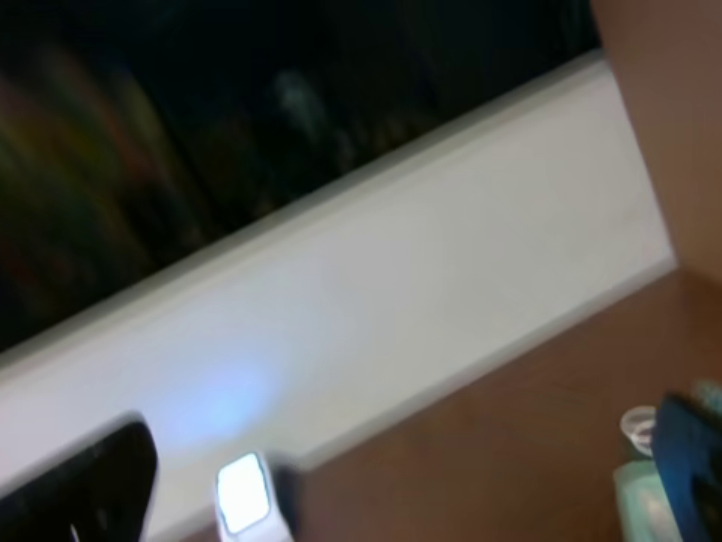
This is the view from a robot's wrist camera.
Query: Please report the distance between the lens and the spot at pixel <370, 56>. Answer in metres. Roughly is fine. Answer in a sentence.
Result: The spot at pixel <370, 56> is at a depth of 0.74 metres.
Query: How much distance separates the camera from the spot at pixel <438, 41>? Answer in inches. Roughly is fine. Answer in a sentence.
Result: The spot at pixel <438, 41> is at a depth of 29 inches.
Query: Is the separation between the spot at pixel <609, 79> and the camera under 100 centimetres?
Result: yes
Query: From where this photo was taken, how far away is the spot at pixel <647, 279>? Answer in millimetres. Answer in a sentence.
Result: Measured from the camera, the spot at pixel <647, 279> is 829 millimetres away.
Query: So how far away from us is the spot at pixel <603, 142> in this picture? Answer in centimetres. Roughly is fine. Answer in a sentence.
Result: The spot at pixel <603, 142> sits 75 centimetres from the camera.
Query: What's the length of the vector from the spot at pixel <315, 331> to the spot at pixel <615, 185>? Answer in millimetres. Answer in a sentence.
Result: The vector from the spot at pixel <315, 331> to the spot at pixel <615, 185> has a length of 545 millimetres.
